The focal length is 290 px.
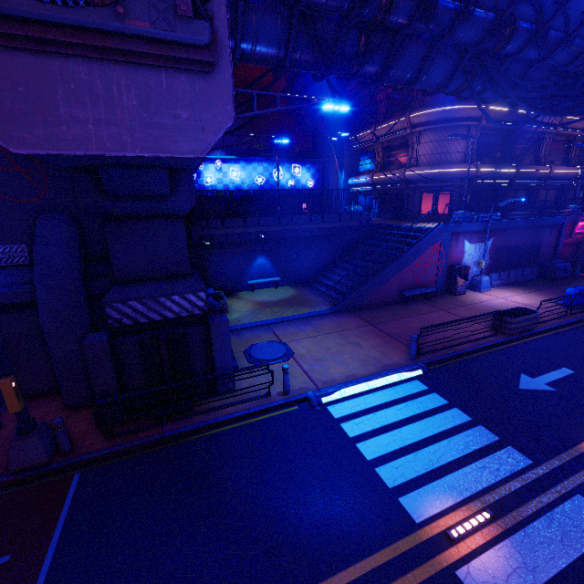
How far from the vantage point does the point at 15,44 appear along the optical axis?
4402 millimetres

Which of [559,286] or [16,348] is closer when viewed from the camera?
[16,348]

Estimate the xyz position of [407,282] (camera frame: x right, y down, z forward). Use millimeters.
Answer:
(7319, -608, 18516)

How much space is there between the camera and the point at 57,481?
7.20 m

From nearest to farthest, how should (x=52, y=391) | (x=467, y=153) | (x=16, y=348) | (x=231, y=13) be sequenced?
(x=231, y=13) → (x=16, y=348) → (x=52, y=391) → (x=467, y=153)

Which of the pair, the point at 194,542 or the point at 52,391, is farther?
the point at 52,391

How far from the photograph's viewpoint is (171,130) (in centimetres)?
568

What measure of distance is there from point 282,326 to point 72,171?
10.7m

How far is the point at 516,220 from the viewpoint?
2075 centimetres

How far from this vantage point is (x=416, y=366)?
11.4 m

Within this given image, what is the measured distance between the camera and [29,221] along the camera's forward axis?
916 cm

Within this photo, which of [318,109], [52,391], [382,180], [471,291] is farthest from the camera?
[382,180]

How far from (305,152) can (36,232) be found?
23.5 metres

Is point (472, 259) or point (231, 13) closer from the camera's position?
point (231, 13)

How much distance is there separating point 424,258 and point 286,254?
374 inches

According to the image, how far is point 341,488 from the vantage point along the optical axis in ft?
22.4

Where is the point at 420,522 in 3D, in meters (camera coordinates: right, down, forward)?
(2.67, 4.79, 6.07)

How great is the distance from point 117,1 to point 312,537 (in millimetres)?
10072

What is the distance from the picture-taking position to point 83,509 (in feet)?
21.4

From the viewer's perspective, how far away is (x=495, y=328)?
13.6 meters

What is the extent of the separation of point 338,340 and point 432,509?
7763mm

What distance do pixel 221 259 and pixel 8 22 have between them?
639 inches

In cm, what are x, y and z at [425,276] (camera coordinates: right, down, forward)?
(868, -104, 1895)
